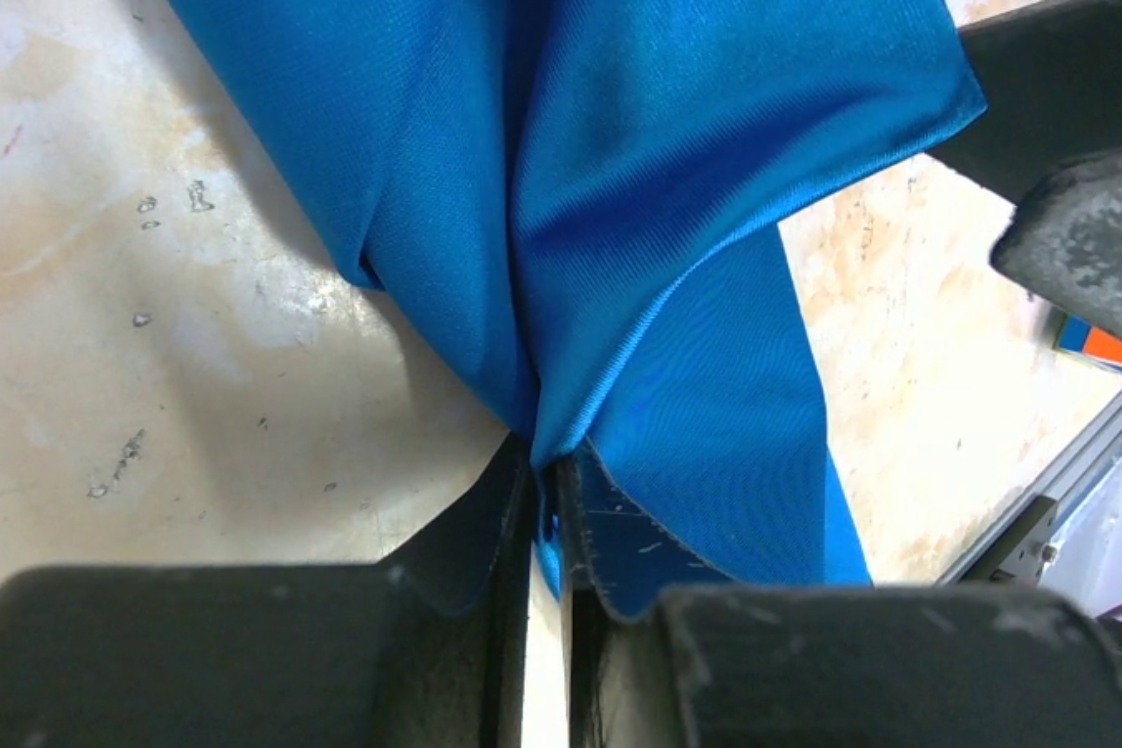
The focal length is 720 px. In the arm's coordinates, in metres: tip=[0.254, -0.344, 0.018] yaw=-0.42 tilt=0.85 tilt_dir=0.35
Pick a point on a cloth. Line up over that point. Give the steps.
Cloth: pixel (550, 123)
Where the gripper would land: (525, 434)
Gap right in the picture ~ -0.011 m, after correcting for the viewing angle (in raw pixels, the point is right of the landing spot)
Gap up in the picture ~ 0.064 m
Picture right, in the arm's axes = (cos(yaw), sin(yaw)) = (cos(-0.42), sin(-0.42)) = (0.913, -0.408)
Picture up, in the arm's axes = (-sin(yaw), cos(yaw)) = (0.408, 0.913)
Move = gap right * picture right + gap up * picture up = -0.011 * (0.913, -0.408) + 0.064 * (0.408, 0.913) = (0.016, 0.063) m
New position = tip + move = (0.254, -0.344) + (0.016, 0.063) = (0.270, -0.281) m
Distance to move = sqrt(0.016**2 + 0.063**2) = 0.065 m
Lined up before moving (within 0.02 m)? 0.065 >= 0.02, so no
